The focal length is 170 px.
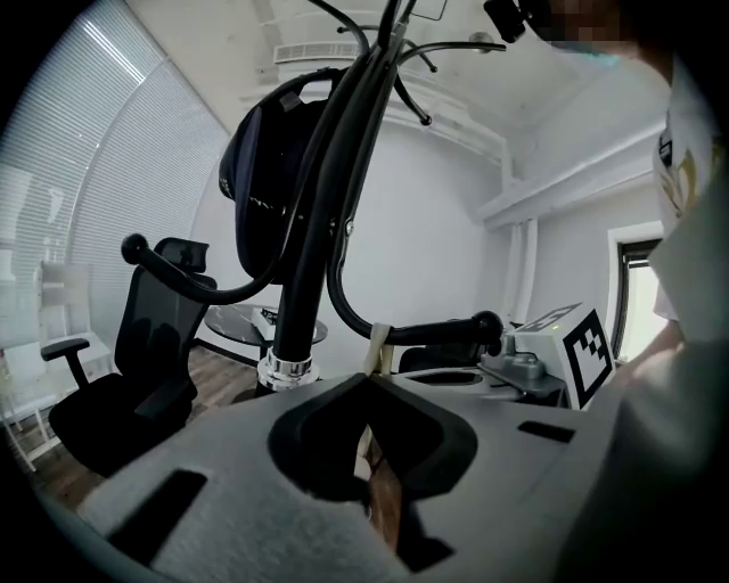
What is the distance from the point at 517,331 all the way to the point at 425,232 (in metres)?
1.560

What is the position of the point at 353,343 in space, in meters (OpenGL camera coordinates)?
(-0.103, -0.498, -1.540)

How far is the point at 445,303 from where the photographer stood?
5.060ft

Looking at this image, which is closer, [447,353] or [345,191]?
[345,191]

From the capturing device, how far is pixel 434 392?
78 millimetres

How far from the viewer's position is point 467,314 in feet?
5.102

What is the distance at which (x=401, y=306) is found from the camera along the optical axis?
5.036ft

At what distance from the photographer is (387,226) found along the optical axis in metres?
1.513

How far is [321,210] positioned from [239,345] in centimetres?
203.0

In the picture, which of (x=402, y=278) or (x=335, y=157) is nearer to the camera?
(x=335, y=157)

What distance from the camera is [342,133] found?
4.52 inches

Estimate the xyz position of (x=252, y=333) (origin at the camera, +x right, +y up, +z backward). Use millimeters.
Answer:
(-568, -221, -765)

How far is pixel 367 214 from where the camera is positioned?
4.946ft

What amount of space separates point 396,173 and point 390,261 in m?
0.898

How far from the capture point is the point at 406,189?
4.931 ft

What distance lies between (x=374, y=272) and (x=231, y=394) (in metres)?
1.604
